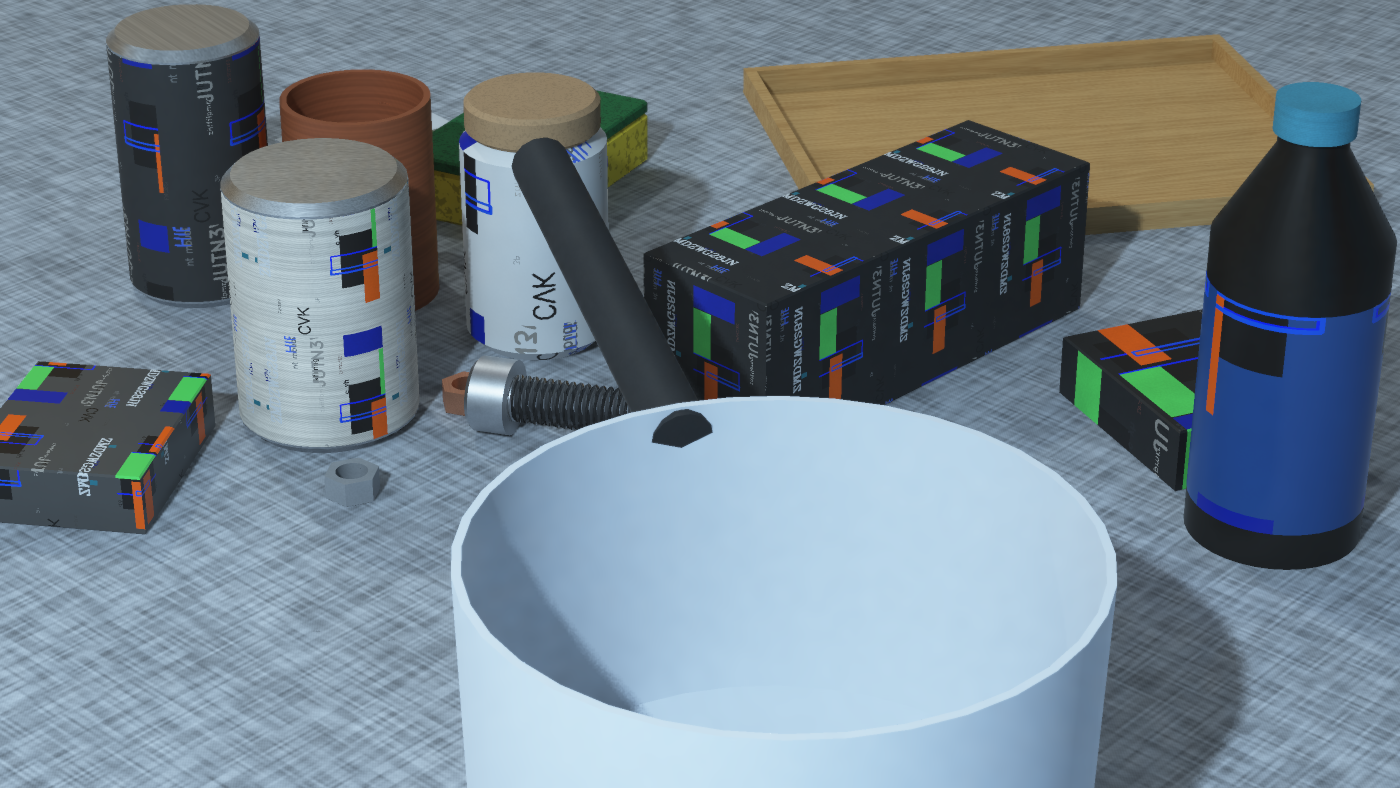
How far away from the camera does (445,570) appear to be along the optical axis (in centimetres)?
106.0

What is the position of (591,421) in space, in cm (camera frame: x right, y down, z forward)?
(-4.4, 1.1, 113.6)

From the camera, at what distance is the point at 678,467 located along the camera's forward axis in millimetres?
940

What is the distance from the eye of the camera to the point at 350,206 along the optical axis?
1.093 meters

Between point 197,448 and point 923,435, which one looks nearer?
point 923,435

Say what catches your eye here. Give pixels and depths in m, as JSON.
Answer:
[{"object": "box", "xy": [99, 444], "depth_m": 1.094}, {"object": "jar", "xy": [502, 223], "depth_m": 1.181}]

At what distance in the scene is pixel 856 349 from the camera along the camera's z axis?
3.774 ft

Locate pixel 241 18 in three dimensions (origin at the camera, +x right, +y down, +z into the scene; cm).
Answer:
(-20.1, -16.5, 123.8)

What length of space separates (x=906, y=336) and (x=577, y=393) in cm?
14.2

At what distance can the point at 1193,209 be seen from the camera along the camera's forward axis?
1.335 m

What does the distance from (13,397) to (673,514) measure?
12.76 inches

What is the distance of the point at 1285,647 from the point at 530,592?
0.284 meters

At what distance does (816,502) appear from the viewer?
951 millimetres

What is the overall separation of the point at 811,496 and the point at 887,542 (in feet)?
0.098

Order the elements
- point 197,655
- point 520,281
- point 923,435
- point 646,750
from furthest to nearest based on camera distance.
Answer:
point 520,281, point 197,655, point 923,435, point 646,750

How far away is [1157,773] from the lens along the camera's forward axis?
945 millimetres

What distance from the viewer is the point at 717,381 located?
1.136 m

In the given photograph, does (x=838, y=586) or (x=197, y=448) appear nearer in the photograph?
(x=838, y=586)
